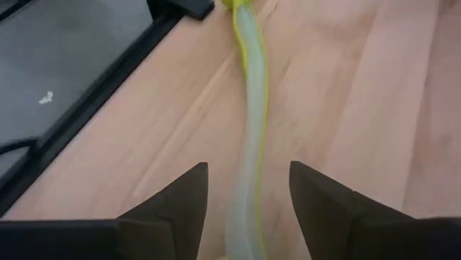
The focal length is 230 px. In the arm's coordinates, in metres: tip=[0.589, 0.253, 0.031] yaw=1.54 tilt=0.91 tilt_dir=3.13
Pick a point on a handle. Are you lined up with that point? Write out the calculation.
Handle: at (248, 206)
Where the gripper would land if it went straight down: (248, 189)
Gap right in the image ≈ -0.001 m
Gap up in the image ≈ -0.009 m
Image right, in the arm's axes = (cos(yaw), sin(yaw)) = (cos(1.54), sin(1.54)) = (0.031, 1.000)
Image up, in the arm's axes = (-sin(yaw), cos(yaw)) = (-1.000, 0.031)
Move = gap right · image right + gap up · image up = -0.001 · (0.031, 1.000) + (-0.009) · (-1.000, 0.031) = (0.009, -0.001) m
Target = tip + move = (0.589, 0.253) + (0.009, -0.001) = (0.598, 0.252) m
Distance to move = √(0.009² + (-0.001)²) = 0.009 m
Lined up (within 0.02 m)? 0.009 < 0.02, so yes
